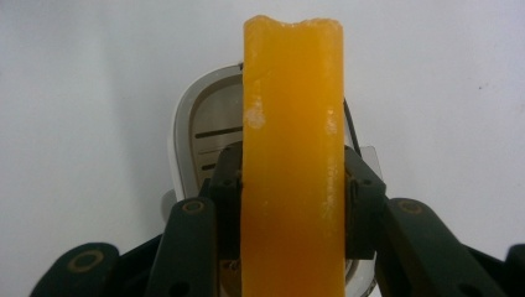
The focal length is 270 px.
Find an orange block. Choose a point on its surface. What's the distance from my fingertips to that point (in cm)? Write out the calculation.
Where the fingertips would meet: at (283, 164), depth ≈ 11.2 cm
Orange block: at (291, 154), depth ≈ 7.7 cm
Forward = object depth - fingertip depth = 7.7 - 11.2 = -3.5 cm
Right of the fingertips ≈ 0.0 cm
Down from the fingertips ≈ -0.5 cm
Total distance = √(forward² + right² + down²) = √((-3.5)² + 0.0² + (-0.5)²) = 3.5 cm
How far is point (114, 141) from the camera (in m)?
0.176
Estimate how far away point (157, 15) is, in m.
0.181
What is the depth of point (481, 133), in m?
0.180
